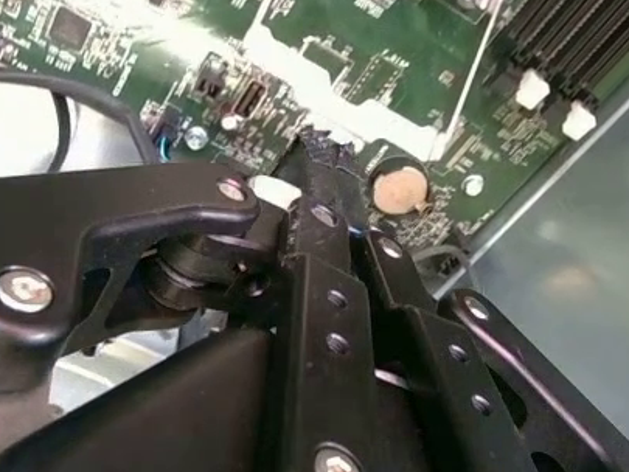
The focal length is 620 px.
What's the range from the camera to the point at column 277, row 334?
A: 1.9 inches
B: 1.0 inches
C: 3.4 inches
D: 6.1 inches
C: 3.4 inches

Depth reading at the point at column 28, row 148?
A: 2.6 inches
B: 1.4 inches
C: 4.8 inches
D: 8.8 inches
D: 8.8 inches

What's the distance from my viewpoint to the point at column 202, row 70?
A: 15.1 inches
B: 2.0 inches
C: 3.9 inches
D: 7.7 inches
D: 7.7 inches

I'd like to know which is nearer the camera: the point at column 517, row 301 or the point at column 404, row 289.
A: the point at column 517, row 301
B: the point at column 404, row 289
B: the point at column 404, row 289

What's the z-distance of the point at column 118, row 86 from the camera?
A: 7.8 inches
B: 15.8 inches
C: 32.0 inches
A: 7.8 inches

